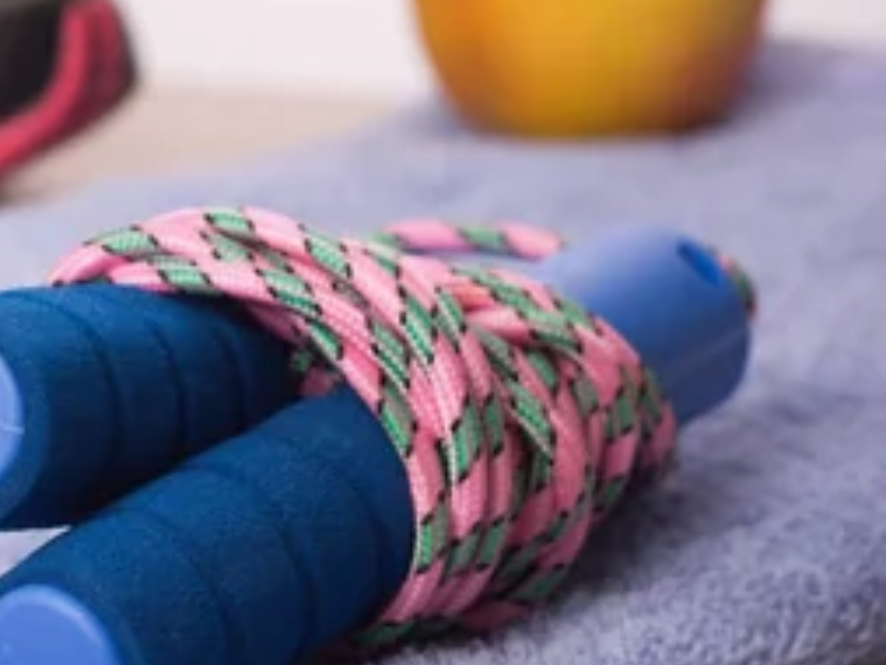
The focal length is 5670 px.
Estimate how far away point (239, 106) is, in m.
1.405
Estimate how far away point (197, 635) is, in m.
0.889
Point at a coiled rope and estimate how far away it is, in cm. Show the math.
Location: (432, 383)
Edges: (166, 215), (607, 509)
Apparent size = sqrt((607 - 166)^2 + (509 - 215)^2) = 530 px
Physical size ≈ 8.8 cm
Distance from the camera = focal length * physical size / apparent size = 5670 * 8.8 / 530 = 94.1 cm
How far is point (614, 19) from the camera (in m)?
1.314
